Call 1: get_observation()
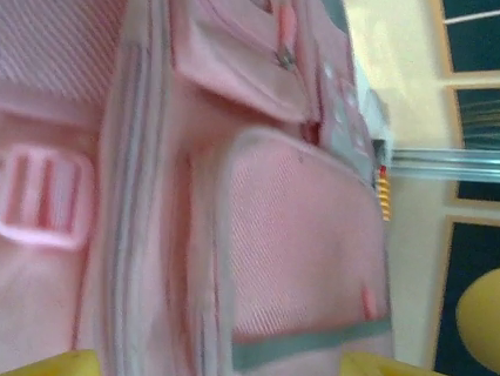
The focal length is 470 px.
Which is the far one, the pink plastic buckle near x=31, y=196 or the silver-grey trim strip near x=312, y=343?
silver-grey trim strip
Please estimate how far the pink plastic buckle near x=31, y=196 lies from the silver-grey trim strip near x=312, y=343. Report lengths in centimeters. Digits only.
14.4
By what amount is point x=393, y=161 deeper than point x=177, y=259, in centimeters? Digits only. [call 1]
72.2
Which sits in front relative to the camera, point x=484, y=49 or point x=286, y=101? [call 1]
point x=286, y=101
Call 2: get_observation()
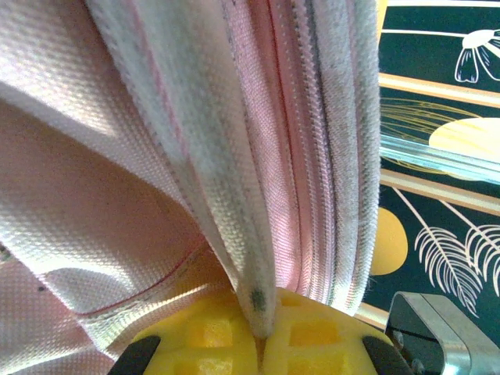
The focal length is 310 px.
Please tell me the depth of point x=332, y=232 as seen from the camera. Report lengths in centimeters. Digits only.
9.7
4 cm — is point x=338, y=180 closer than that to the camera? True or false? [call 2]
False.
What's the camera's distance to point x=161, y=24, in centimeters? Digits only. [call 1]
17.1
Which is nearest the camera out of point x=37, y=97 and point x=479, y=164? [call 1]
point x=37, y=97
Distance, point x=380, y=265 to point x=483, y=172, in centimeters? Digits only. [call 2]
33.7
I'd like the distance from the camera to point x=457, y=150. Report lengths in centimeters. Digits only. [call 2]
75.1
